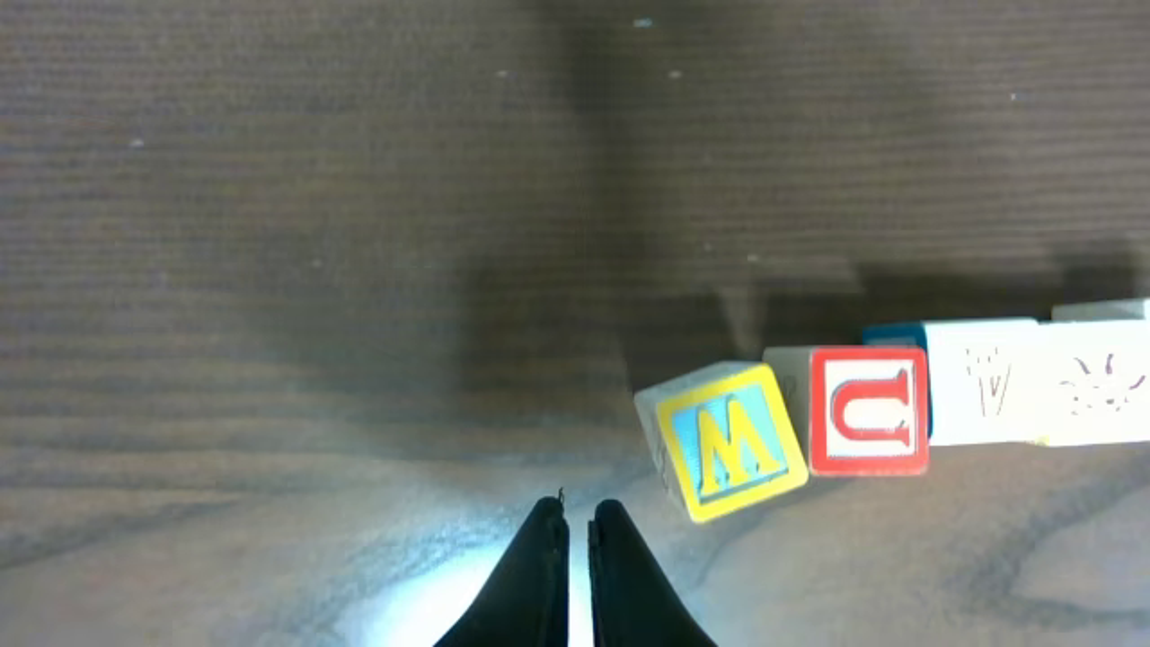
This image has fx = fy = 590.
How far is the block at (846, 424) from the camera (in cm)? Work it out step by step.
True size ≈ 3.0 cm
Edges: (846, 347), (846, 475)
Apparent size = 475 - 347 = 128 px
Distance = focal length · true size / apparent size = 590 · 3.0 / 128 = 13.8 cm
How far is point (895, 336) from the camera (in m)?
0.15
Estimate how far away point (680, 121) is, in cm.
17.0
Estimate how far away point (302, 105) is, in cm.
16.1
